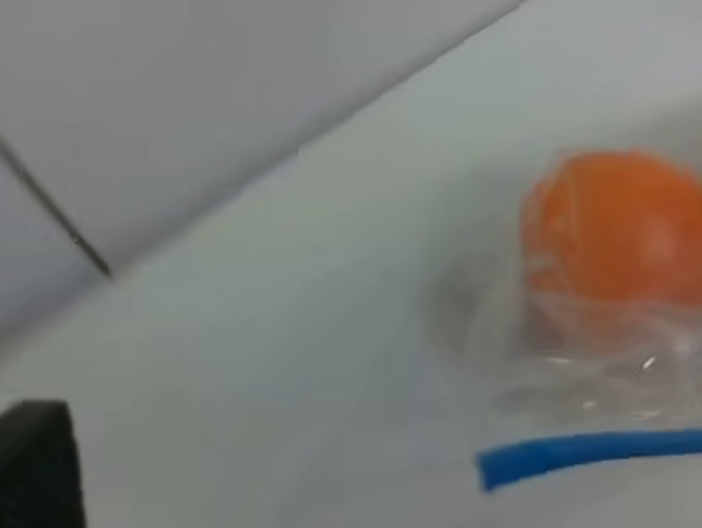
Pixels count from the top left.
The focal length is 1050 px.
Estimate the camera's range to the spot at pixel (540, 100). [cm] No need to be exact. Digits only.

51

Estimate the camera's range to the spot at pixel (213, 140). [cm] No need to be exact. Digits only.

51

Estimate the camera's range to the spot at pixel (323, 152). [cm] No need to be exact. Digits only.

51

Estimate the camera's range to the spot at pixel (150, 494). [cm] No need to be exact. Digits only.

43

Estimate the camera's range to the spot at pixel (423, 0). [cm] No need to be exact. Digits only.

52

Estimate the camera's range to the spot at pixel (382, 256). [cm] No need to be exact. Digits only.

47

